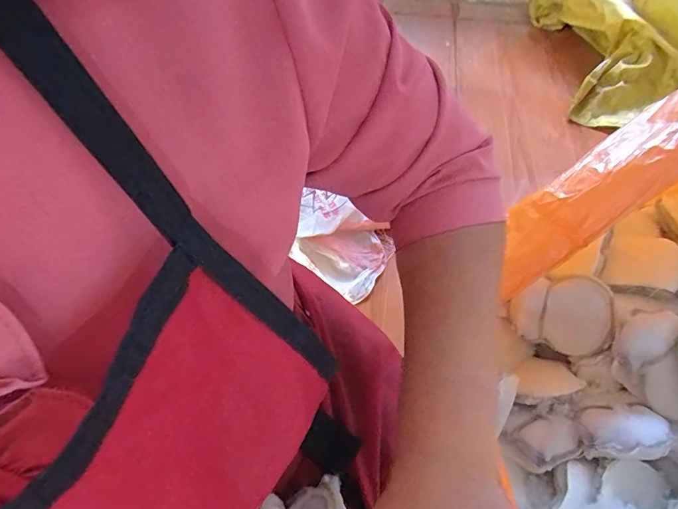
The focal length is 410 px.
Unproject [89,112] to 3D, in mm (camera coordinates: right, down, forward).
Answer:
(-77, -44, 137)

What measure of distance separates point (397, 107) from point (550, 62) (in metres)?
1.563

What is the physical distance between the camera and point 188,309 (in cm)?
16.7

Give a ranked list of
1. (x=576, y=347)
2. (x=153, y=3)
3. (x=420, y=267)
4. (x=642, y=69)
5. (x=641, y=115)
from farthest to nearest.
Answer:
(x=642, y=69) > (x=576, y=347) > (x=641, y=115) > (x=420, y=267) > (x=153, y=3)

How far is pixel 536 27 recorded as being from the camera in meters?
1.591

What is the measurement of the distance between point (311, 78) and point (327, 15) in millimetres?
26

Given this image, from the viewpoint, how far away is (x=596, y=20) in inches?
50.23

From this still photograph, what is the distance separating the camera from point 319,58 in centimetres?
17.7

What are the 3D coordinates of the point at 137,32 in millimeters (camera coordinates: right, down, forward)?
(-67, -75, 145)

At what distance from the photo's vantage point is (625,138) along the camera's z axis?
56.4 centimetres

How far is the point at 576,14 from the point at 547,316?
1239 millimetres

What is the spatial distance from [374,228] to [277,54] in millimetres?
817

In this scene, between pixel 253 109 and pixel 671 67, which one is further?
pixel 671 67

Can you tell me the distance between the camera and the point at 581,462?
58.5cm

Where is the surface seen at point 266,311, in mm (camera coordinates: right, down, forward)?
(-32, 26, 192)

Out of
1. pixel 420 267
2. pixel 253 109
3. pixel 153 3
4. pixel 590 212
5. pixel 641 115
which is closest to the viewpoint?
pixel 153 3

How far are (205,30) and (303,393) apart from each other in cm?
16.8

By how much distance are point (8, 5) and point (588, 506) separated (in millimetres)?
736

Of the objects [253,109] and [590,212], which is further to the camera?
[590,212]

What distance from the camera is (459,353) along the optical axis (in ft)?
0.835

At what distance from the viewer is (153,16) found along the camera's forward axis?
14.6 centimetres

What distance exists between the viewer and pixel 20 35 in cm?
12.2

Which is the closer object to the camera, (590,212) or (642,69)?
(590,212)
